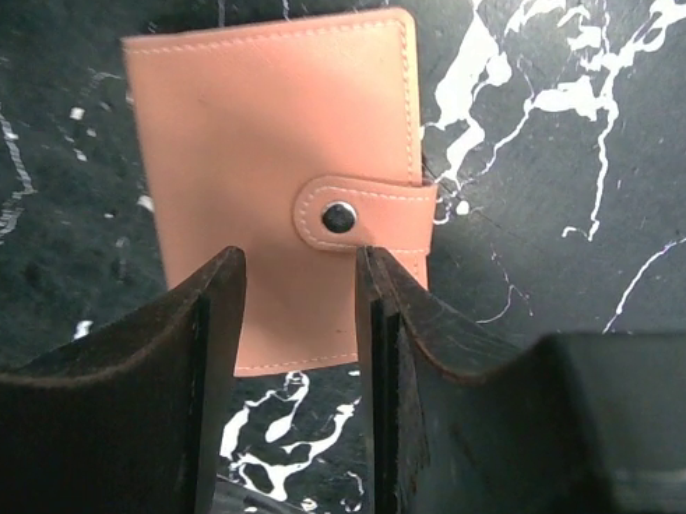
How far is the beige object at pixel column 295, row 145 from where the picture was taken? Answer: 5.7 inches
